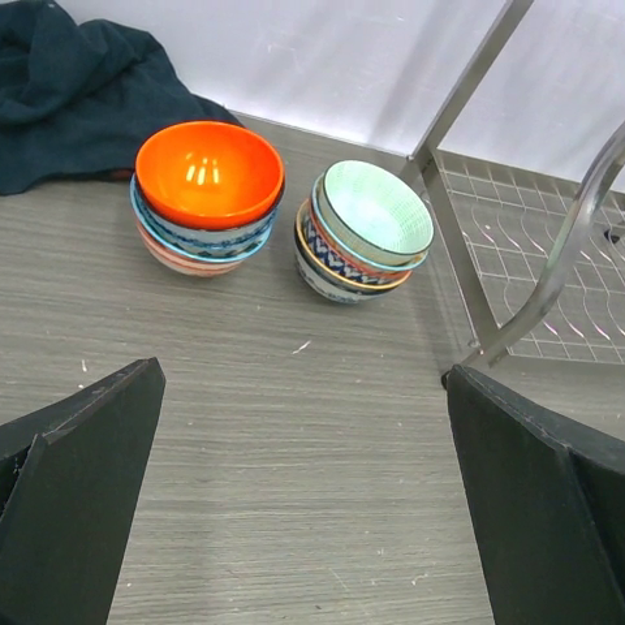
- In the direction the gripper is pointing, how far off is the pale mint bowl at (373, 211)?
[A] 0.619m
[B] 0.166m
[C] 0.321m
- [C]
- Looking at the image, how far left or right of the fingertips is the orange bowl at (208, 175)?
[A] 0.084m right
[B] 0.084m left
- [B]
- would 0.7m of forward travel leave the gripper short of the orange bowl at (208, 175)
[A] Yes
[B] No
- [B]
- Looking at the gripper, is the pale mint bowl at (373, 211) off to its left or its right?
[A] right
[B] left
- [A]
